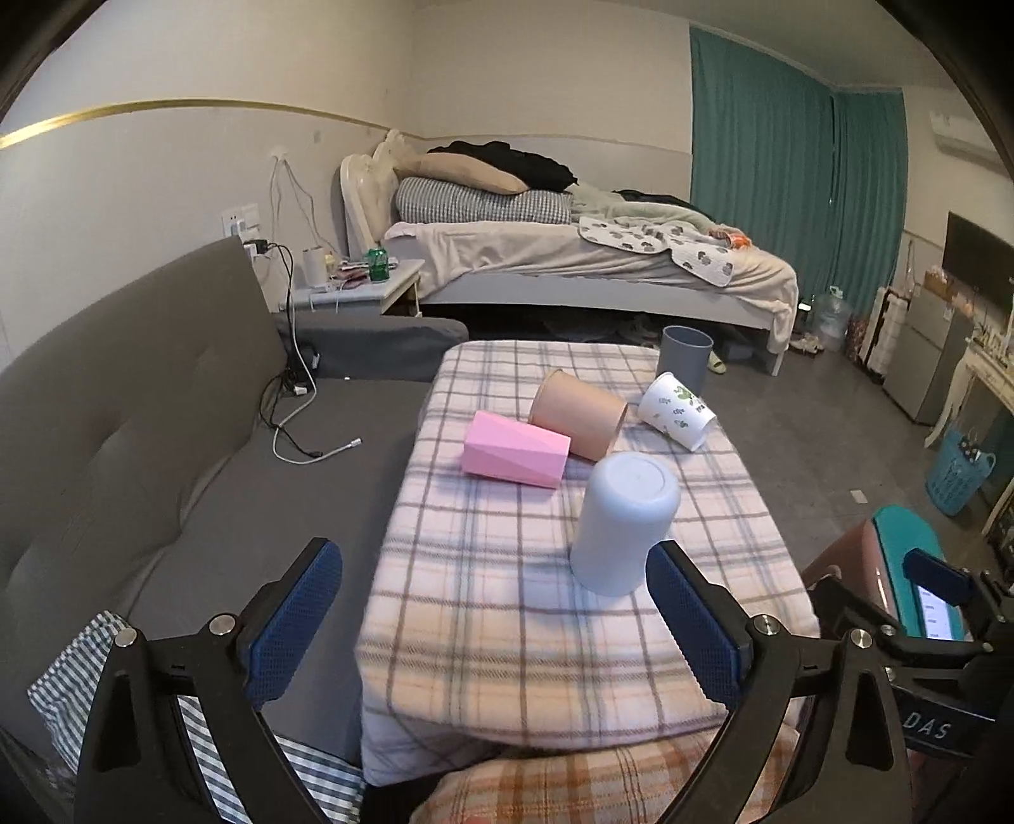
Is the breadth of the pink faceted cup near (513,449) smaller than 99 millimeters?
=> yep
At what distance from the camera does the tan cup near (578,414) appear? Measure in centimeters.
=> Looks like 38.4 centimeters.
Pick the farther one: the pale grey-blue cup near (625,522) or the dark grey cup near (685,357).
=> Looks like the dark grey cup.
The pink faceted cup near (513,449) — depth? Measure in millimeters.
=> Depth: 365 millimeters.
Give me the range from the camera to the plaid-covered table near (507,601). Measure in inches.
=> Approximately 11.3 inches.
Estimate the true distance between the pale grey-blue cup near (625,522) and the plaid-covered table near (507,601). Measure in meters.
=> My estimate is 0.115 meters.
